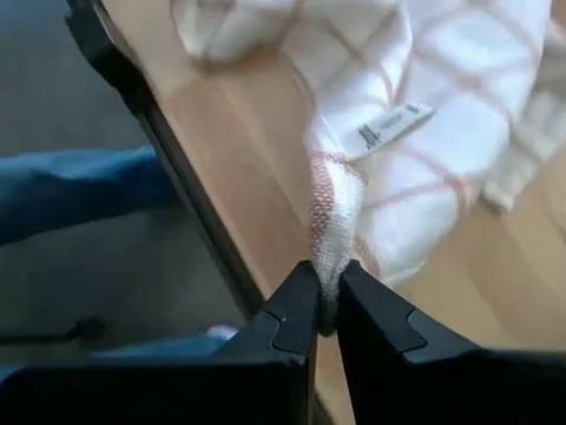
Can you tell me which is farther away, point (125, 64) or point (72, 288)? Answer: That would be point (72, 288).
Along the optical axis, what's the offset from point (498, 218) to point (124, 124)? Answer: By about 0.923 metres.
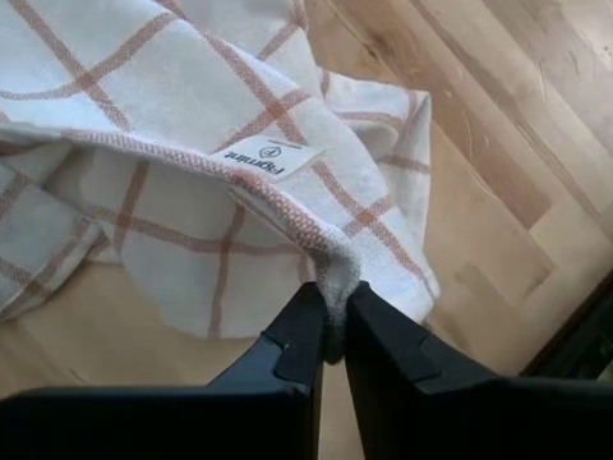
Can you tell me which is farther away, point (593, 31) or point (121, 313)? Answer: That would be point (593, 31).
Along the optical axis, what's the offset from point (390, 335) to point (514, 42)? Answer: By about 0.215 metres.
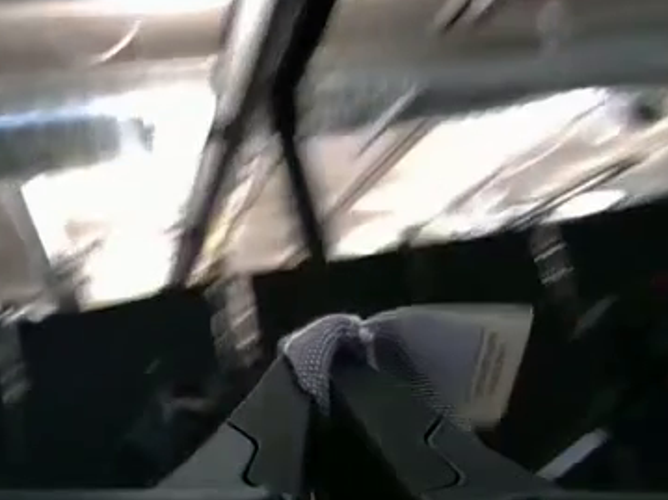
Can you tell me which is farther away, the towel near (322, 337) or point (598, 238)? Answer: That would be point (598, 238).
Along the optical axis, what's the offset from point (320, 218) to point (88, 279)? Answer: By about 2.618 metres.
